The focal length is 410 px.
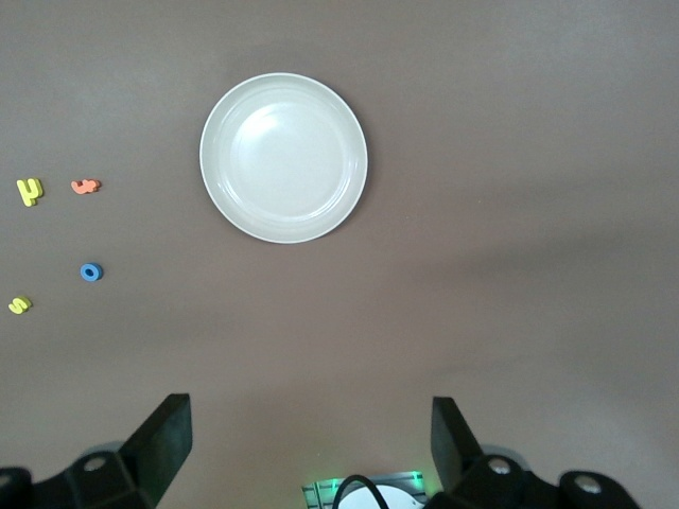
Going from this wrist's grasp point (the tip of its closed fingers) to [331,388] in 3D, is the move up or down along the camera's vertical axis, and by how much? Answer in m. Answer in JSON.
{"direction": "down", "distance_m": 0.137}

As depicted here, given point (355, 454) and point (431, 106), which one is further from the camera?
point (355, 454)

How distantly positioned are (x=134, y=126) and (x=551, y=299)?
0.587 metres

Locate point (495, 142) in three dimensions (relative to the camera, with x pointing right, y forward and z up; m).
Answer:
(0.187, 0.498, 0.138)

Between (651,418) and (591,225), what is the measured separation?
335 mm

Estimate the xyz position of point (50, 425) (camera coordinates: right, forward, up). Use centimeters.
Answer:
(-46.0, 64.0, -26.7)

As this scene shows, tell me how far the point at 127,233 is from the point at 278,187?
0.214m

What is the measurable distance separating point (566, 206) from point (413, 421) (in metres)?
0.378

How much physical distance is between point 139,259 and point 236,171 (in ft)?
0.609

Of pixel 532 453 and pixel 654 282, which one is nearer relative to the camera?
pixel 654 282

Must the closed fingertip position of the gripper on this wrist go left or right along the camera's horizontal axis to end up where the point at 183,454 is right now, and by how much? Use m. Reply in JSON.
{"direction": "left", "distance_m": 0.045}

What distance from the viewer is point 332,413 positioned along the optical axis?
624 mm

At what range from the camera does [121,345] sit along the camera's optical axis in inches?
23.36

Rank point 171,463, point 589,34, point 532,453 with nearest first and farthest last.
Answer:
point 171,463
point 589,34
point 532,453

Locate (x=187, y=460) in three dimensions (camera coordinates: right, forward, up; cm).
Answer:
(-25.0, 65.8, -33.1)

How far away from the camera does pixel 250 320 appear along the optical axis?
57.8cm

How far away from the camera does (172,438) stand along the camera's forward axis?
0.134 metres

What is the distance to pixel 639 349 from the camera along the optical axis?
1.908 feet

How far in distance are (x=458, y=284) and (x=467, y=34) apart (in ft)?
1.003

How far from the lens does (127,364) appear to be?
0.603 meters

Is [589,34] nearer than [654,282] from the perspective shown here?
Yes

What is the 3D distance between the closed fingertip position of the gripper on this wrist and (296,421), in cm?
50.8

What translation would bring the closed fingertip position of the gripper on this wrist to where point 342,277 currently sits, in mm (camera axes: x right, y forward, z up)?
(11, 391, 31)

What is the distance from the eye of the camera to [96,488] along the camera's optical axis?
9.7cm

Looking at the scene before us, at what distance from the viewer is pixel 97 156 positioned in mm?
511

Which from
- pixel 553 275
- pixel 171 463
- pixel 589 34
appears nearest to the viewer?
pixel 171 463

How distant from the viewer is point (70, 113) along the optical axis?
1.625 ft
